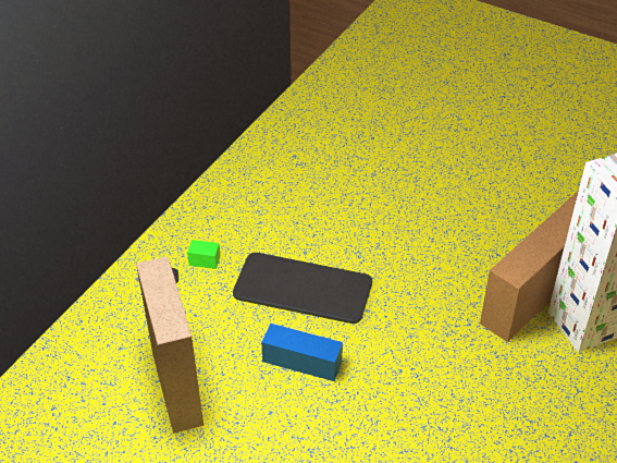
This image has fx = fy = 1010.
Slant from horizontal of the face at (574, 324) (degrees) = 90
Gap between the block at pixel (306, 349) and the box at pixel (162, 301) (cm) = 8.3
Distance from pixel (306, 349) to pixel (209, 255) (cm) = 19.4
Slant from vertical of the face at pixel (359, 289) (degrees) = 90
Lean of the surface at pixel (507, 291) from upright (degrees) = 0
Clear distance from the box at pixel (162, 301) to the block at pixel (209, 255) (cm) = 12.5
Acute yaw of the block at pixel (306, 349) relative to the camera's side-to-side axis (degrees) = 19
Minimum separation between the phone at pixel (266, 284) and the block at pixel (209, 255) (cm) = 3.2
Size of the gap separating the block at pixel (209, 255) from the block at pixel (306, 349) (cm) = 13.5
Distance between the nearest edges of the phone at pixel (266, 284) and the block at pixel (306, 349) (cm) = 5.0
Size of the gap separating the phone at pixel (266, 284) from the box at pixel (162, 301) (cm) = 9.2
